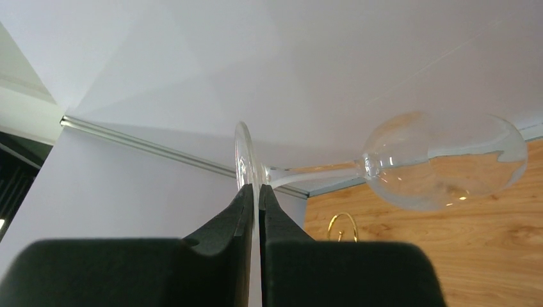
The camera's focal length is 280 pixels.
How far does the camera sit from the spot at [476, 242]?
The camera is 485mm from the spot at [476, 242].
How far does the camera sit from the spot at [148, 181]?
The camera is 982mm from the spot at [148, 181].
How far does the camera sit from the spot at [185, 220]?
The camera is 994mm from the spot at [185, 220].
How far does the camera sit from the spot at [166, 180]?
The camera is 1006mm from the spot at [166, 180].
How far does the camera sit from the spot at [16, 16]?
The camera is 520mm from the spot at [16, 16].
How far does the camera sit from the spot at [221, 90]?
The camera is 589mm from the spot at [221, 90].
